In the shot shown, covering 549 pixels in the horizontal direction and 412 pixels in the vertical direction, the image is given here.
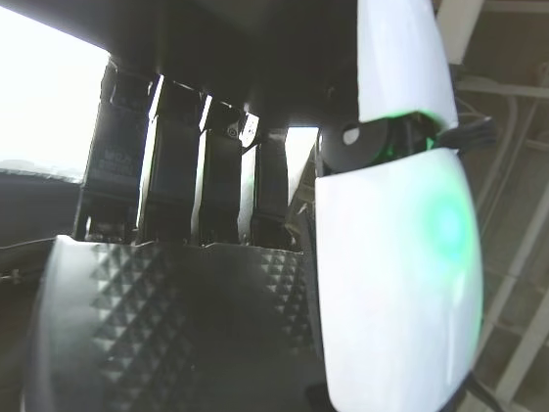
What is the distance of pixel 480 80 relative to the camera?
1.859m

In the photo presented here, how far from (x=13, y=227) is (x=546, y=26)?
2503mm

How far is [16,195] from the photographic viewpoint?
403 millimetres

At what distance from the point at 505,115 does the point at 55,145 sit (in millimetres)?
2268

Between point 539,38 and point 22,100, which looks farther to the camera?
point 539,38

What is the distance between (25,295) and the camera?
516mm

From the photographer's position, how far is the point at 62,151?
0.407 metres

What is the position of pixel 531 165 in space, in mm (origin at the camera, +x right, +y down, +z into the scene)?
(1544, -244, 1884)

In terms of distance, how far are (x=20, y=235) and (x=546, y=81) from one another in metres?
2.406

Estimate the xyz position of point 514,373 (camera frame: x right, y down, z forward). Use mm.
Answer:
(1433, 996, 1788)

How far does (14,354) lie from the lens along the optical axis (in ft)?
1.445

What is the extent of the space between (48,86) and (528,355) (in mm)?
2415

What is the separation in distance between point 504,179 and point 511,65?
662 mm

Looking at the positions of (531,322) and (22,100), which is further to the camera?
(531,322)

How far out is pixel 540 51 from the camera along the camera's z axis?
5.849ft

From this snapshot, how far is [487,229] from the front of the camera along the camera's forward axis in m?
2.038

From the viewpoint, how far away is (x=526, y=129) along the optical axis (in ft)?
6.129

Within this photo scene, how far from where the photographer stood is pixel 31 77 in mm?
343

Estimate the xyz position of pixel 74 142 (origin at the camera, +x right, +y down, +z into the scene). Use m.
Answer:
(-0.245, -0.078, 0.411)

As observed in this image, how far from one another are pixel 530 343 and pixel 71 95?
2.354 meters
